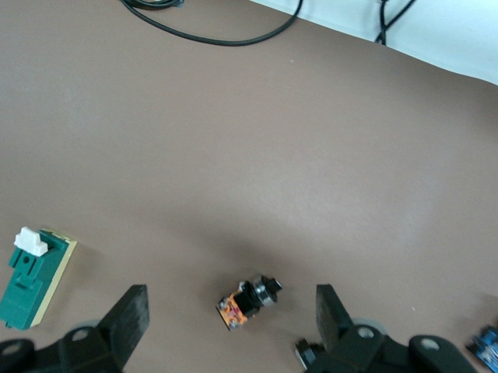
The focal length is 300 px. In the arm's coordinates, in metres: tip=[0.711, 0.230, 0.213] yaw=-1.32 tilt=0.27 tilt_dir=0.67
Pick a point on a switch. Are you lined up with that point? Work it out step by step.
Switch: at (33, 276)
Going straight down, the gripper lands at: (261, 257)
Offset right in the image ≈ -0.274 m
Offset up in the image ≈ -0.019 m
Image right, in the arm's axes = (cos(yaw), sin(yaw)) = (cos(-1.32), sin(-1.32)) = (0.248, -0.969)
Image up, in the arm's axes = (-sin(yaw), cos(yaw)) = (0.969, 0.248)
Move = offset right × image right + offset up × image up = -0.274 × (0.248, -0.969) + (-0.019) × (0.969, 0.248) = (-0.086, 0.261) m
Goal = tip + move = (0.711, 0.230) + (-0.086, 0.261) = (0.625, 0.491) m
Length of the move = √((-0.086)² + 0.261²) = 0.275 m
Lined up (within 0.02 m)? 0.275 ≥ 0.02, so no
